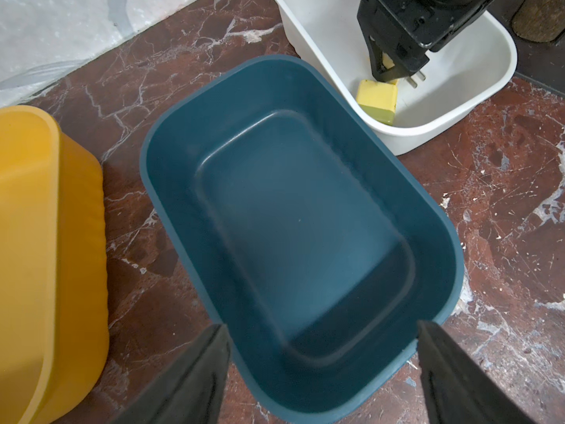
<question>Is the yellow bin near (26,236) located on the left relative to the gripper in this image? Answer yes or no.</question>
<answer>Yes</answer>
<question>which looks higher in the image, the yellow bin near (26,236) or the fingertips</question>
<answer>The yellow bin near (26,236)</answer>
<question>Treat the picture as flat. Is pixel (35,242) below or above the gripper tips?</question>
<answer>Above</answer>
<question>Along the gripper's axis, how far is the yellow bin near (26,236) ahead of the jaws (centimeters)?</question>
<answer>14.3</answer>
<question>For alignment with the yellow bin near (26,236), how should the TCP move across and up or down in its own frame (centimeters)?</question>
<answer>left by 28.3, down by 6.6</answer>
